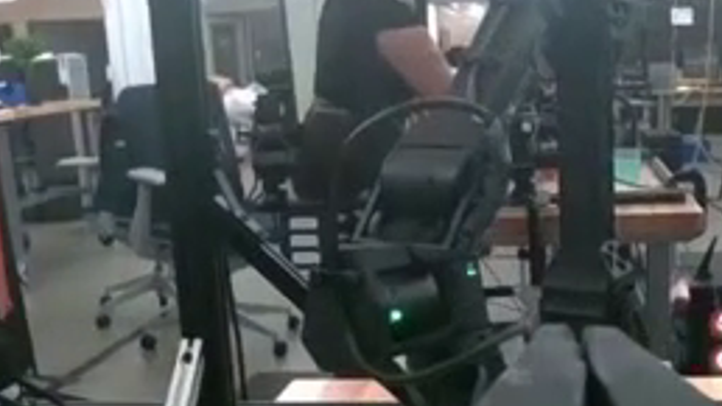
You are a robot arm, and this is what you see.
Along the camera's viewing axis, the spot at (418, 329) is 550 millimetres out.
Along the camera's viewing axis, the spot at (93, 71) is 5111 millimetres out.
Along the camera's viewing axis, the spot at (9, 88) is 4946 millimetres out.
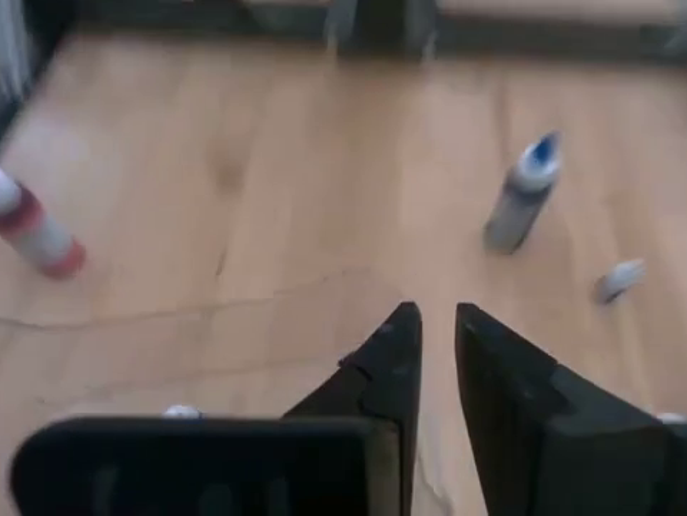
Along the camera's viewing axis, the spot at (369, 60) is 520 millimetres out.
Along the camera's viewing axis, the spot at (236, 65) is 518 millimetres out.
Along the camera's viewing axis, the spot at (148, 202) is 422 millimetres out.
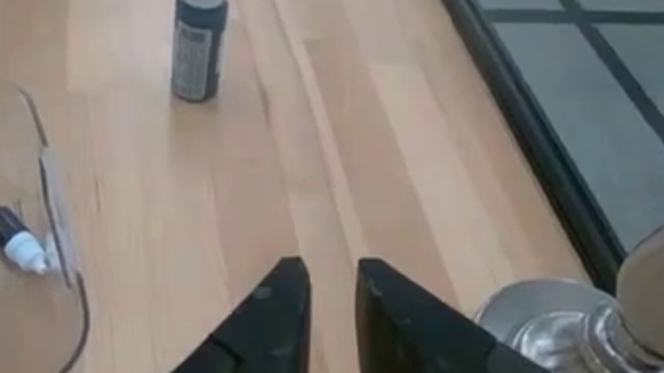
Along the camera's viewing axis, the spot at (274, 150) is 454 millimetres out.
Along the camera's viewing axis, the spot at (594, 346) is 319 millimetres out.
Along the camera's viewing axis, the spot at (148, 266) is 372 millimetres out.
